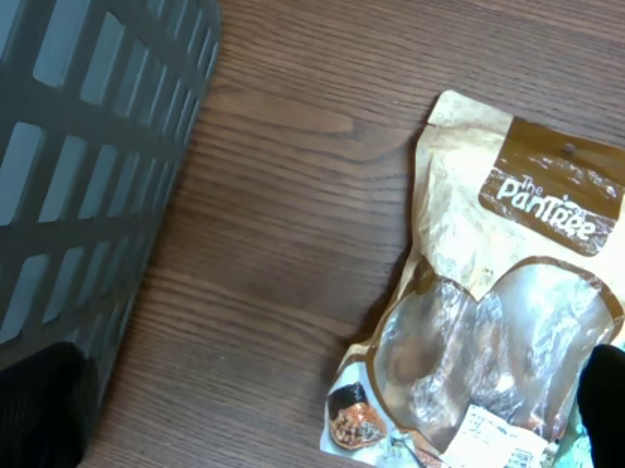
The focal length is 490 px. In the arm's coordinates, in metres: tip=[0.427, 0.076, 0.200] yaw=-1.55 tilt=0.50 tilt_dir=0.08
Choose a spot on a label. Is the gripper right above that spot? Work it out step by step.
Label: at (556, 181)
Spot straight below the gripper: (330, 270)
Error right in the picture ≈ 0.122 m
Error up in the picture ≈ 0.053 m
Picture right, in the arm's axes = (cos(yaw), sin(yaw)) = (cos(-1.55), sin(-1.55)) = (0.021, -1.000)
Picture up, in the arm's axes = (-sin(yaw), cos(yaw)) = (1.000, 0.021)
Move = error right × picture right + error up × picture up = 0.122 × (0.021, -1.000) + 0.053 × (1.000, 0.021) = (0.056, -0.121) m
Goal = tip + move = (0.427, 0.076) + (0.056, -0.121) = (0.483, -0.045) m
Length of the move = √(0.056² + (-0.121)²) = 0.133 m
Lined up (within 0.02 m)? 0.133 ≥ 0.02, so no
